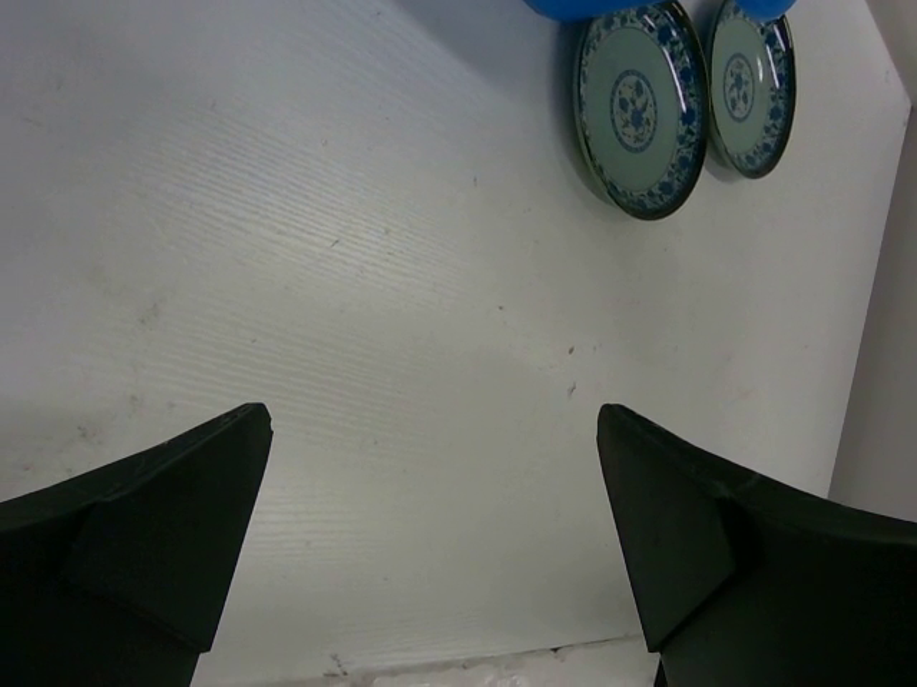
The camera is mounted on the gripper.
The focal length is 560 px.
<question>Which way is the plate at (x=641, y=100), left or right of the gripper jaws? Tell me briefly.</question>
<answer>My answer: right.</answer>
<question>What forward distance along the gripper's axis separates the fingertips from the plate at (x=641, y=100)? Tell me briefly.</question>
<answer>About 28.5 cm along the axis.</answer>
